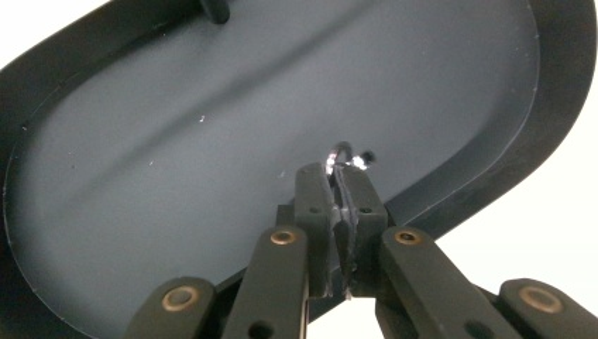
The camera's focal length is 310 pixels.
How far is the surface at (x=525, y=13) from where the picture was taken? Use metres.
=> It's about 0.166 metres away.
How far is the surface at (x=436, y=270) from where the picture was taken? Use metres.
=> It's about 0.060 metres away.
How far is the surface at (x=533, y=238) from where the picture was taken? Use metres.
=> It's about 0.167 metres away.
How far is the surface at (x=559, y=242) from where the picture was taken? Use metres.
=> It's about 0.168 metres away.
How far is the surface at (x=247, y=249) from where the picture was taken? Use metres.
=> It's about 0.155 metres away.
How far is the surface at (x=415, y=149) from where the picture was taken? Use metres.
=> It's about 0.161 metres away.
